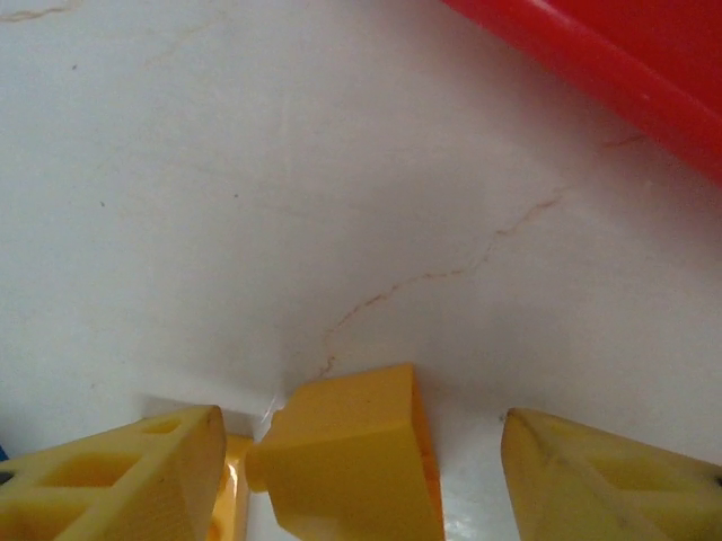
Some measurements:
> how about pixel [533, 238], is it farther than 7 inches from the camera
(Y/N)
N.
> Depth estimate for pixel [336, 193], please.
About 4.1 inches.
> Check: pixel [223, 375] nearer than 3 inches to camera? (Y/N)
N.
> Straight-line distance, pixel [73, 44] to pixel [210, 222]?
About 2.2 inches.
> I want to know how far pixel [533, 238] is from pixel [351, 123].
About 1.9 inches.
